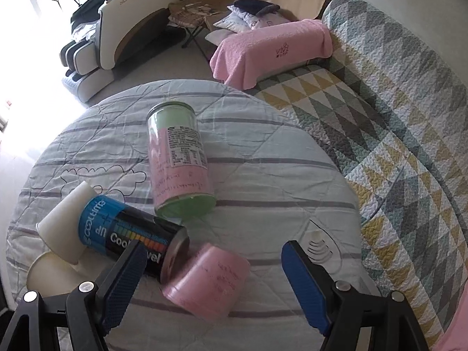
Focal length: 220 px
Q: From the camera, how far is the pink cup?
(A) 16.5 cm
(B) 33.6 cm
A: (A)
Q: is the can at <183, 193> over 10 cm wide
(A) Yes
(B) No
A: (B)
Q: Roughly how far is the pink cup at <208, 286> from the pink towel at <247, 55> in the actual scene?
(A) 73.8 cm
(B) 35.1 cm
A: (A)
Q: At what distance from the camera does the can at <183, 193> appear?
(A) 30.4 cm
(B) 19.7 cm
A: (B)
